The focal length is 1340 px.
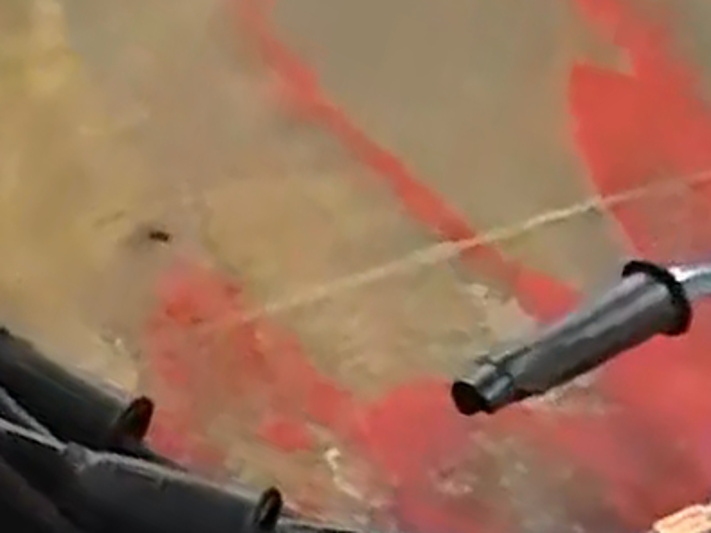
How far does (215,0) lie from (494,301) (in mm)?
217

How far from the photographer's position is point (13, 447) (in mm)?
376

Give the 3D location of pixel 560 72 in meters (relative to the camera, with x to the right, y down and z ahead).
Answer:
(0.093, -0.088, 0.614)

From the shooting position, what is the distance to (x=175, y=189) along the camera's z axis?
517 millimetres

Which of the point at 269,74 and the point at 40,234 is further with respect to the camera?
the point at 269,74

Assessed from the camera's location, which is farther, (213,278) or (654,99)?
(654,99)

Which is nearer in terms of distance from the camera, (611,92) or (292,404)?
(292,404)

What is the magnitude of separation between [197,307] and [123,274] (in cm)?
3.1

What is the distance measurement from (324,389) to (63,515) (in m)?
0.115

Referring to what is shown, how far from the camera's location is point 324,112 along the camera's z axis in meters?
0.560

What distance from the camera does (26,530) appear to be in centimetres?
36.8

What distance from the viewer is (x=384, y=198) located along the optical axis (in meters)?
0.527

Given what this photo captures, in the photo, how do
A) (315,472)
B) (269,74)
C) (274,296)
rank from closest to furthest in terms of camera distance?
(315,472)
(274,296)
(269,74)

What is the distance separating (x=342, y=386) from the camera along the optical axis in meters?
0.453

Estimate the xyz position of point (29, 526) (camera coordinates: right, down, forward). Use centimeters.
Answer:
(-9.0, 7.2, 36.8)

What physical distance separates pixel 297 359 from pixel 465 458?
2.62 inches

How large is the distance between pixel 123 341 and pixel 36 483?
0.308ft

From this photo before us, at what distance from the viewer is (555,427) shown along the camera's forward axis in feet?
1.472

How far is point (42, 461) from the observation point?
1.218 feet

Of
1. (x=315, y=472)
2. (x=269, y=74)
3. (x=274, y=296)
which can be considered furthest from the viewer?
(x=269, y=74)

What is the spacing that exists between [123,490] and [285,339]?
0.114 metres

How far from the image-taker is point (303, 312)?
18.66 inches

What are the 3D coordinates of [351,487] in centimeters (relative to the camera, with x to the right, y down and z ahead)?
(-0.1, 7.0, 42.8)
